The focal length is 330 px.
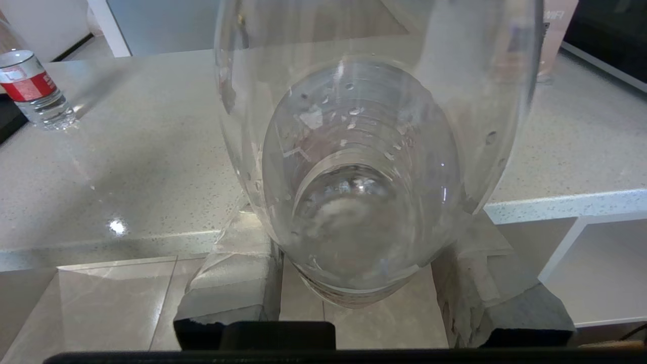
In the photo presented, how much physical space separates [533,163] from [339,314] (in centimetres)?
84.9

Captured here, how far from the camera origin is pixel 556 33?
498 mm

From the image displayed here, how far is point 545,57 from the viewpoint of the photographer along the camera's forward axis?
518mm

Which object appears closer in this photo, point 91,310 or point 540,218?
point 540,218

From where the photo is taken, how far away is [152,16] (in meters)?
1.676

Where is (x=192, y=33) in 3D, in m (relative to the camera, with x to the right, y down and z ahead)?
(-0.722, -0.817, 1.753)

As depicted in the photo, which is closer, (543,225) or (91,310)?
(543,225)

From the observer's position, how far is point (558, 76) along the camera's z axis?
0.534 m

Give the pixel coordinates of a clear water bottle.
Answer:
[364,152]

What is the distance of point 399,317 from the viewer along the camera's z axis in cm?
106.7

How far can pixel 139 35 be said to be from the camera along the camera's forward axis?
5.704 feet

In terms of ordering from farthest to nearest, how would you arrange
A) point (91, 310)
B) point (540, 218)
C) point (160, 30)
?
1. point (160, 30)
2. point (91, 310)
3. point (540, 218)

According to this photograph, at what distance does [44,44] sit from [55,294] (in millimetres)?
2781

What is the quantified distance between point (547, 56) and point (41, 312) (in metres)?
1.625

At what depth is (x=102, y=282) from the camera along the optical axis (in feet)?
3.920

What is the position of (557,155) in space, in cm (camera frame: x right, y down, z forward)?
(29.1, -3.5, 40.4)

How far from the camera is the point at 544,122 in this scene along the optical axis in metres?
0.448

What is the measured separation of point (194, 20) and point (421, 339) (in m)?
1.823
